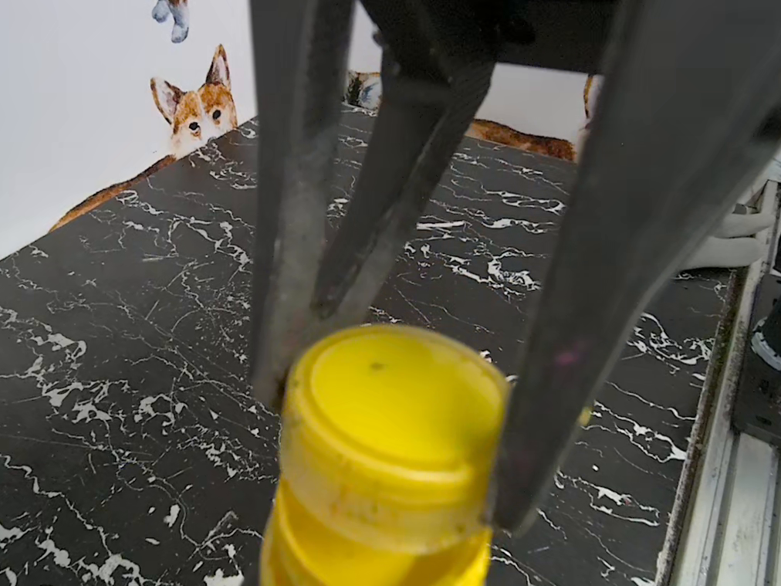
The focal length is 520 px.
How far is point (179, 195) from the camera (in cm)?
68.4
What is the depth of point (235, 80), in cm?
84.1
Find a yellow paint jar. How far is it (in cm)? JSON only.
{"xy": [372, 422], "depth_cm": 6.4}
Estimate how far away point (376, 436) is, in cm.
6.2
